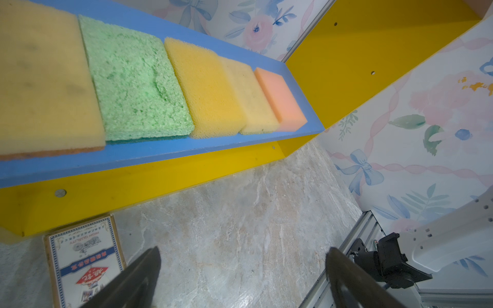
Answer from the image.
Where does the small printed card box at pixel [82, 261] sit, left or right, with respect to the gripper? left
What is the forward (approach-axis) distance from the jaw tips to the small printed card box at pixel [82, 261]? 6.0 centimetres
